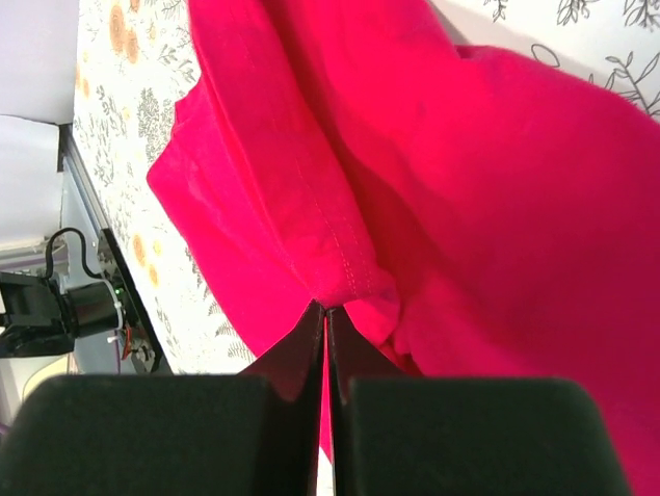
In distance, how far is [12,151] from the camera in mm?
584

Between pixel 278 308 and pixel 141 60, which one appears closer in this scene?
pixel 278 308

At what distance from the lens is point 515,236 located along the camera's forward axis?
0.137 m

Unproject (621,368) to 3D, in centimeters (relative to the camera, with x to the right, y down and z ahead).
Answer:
(8.9, 3.7, 12.2)

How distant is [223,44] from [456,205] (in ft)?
0.382

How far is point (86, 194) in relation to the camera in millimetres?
583

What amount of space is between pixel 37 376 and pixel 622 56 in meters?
2.701

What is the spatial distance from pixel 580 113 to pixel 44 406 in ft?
0.447

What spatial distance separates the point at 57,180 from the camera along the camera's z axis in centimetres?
66.4

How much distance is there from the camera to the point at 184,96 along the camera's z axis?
299 mm

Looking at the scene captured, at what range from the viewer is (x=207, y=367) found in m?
0.367

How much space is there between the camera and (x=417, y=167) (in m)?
0.157

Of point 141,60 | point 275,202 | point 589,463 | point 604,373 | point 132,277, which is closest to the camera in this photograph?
point 589,463

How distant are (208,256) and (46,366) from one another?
2396 millimetres

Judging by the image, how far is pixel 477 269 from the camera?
15.0cm

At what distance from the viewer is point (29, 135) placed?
0.578 meters

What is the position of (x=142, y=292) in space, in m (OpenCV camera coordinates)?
(-0.215, 0.051, 0.466)

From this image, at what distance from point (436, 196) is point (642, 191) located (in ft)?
0.207

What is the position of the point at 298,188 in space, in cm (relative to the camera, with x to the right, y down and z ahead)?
(-1.2, -2.3, 15.7)

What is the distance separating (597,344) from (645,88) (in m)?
0.076

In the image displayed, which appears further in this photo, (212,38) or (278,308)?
(278,308)

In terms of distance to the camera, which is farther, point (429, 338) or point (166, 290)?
point (166, 290)

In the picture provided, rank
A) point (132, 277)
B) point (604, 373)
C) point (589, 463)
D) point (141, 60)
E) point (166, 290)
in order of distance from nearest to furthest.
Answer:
point (589, 463), point (604, 373), point (141, 60), point (166, 290), point (132, 277)
